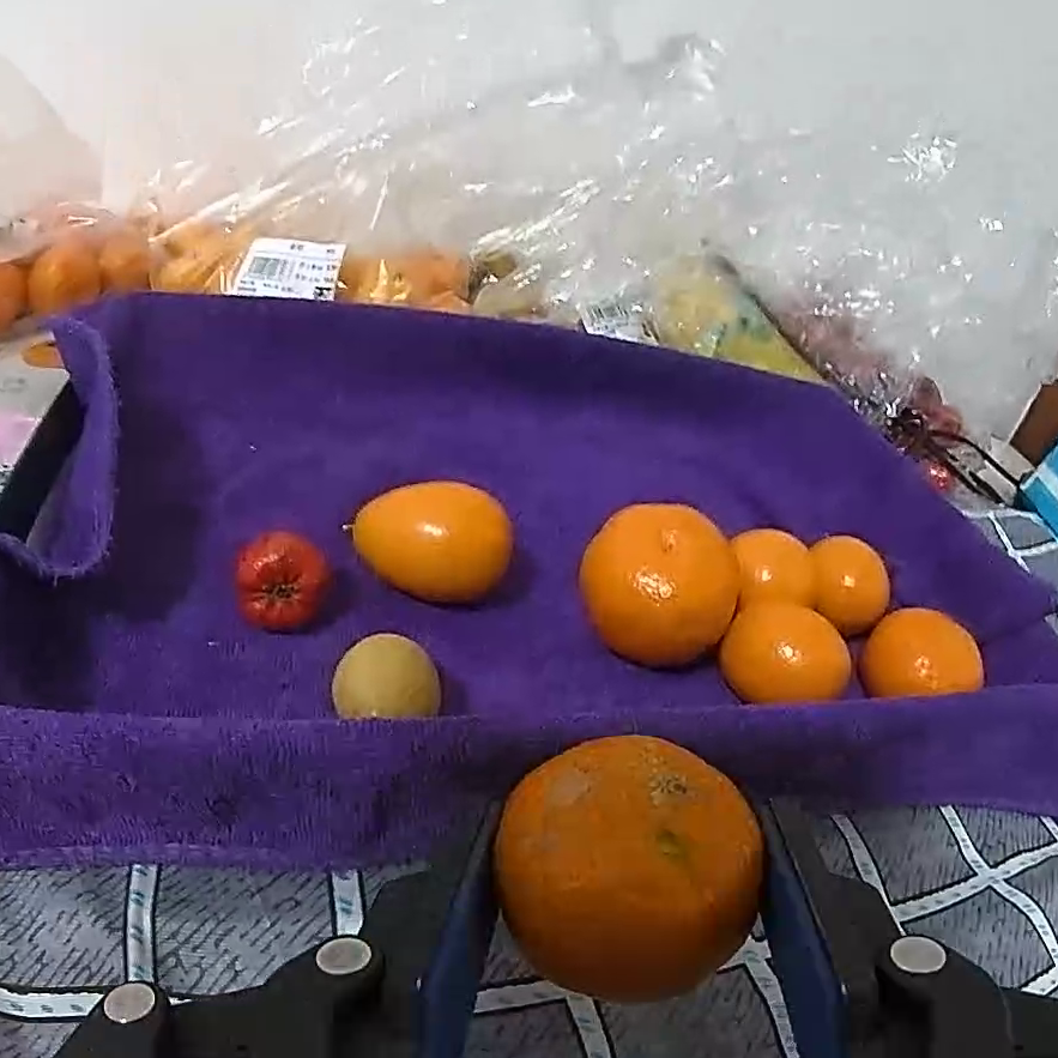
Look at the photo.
the oval orange-yellow fruit near (433, 539) span across ... 43 millimeters.
which nearer the round yellow-green fruit near (387, 677) vs the large orange near (627, 865) ... The large orange.
the grey checked cover depth ... 96 millimeters.
farther object (the small red ribbed fruit near (283, 579) | the purple towel) ... The small red ribbed fruit.
